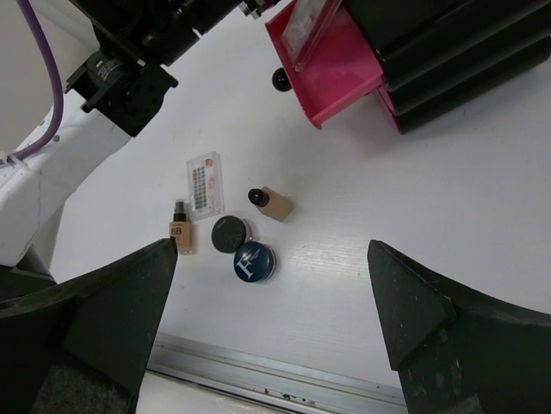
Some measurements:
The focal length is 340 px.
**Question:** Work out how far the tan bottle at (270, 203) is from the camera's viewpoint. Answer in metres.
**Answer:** 0.484 metres

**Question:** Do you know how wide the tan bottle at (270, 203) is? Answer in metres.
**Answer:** 0.035 metres

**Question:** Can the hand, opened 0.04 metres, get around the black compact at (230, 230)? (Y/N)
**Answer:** N

